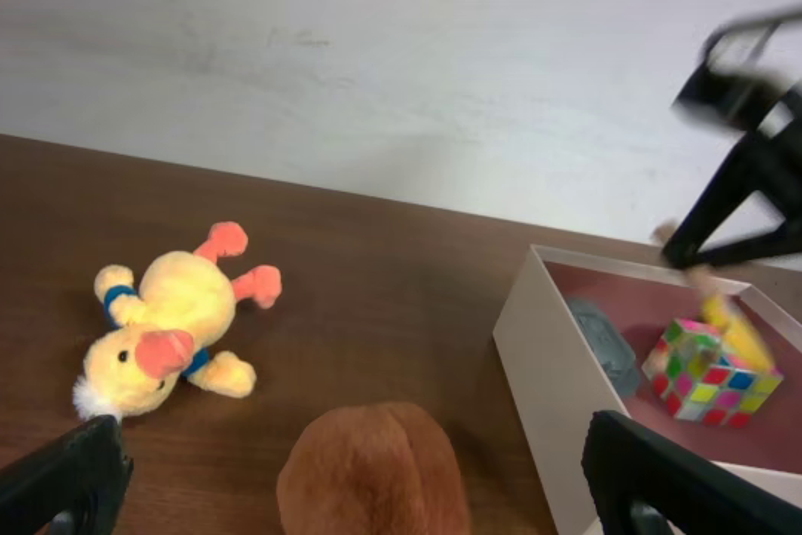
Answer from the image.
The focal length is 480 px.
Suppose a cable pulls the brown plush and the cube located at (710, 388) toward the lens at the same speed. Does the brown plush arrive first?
yes
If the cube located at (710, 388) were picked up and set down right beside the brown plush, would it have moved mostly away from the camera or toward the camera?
toward the camera
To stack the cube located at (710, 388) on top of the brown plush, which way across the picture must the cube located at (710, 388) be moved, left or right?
left
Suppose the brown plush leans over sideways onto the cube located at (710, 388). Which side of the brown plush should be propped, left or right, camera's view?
right
